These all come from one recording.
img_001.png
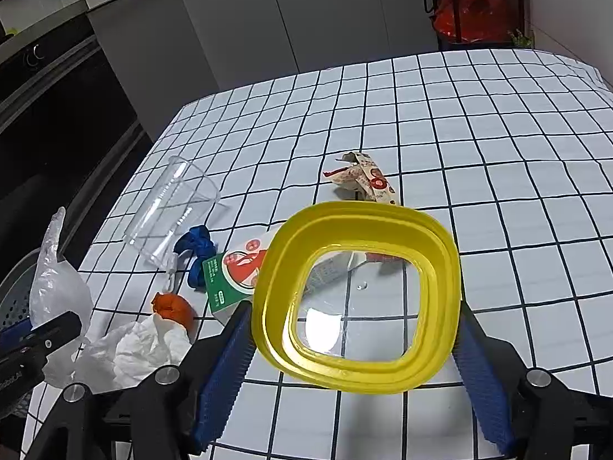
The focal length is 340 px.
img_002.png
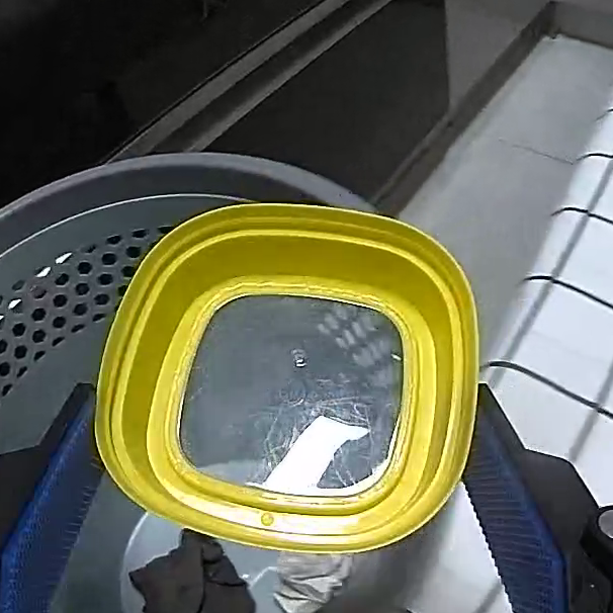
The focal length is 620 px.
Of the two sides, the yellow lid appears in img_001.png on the right.
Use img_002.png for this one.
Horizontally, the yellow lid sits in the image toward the left.
